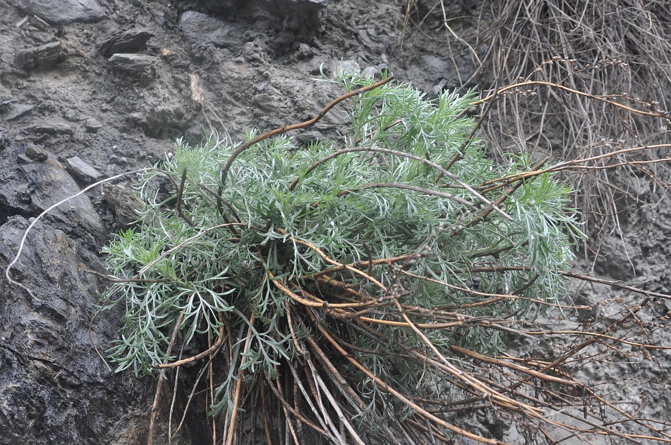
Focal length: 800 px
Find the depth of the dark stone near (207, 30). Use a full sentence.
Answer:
The camera is separated from the dark stone near (207, 30) by 102.3 cm.
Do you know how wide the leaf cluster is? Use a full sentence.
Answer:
The leaf cluster is roughly 42.2 cm across.
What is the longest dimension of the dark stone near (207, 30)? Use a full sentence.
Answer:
The real-world length of the dark stone near (207, 30) comes to approximately 8.2 cm.
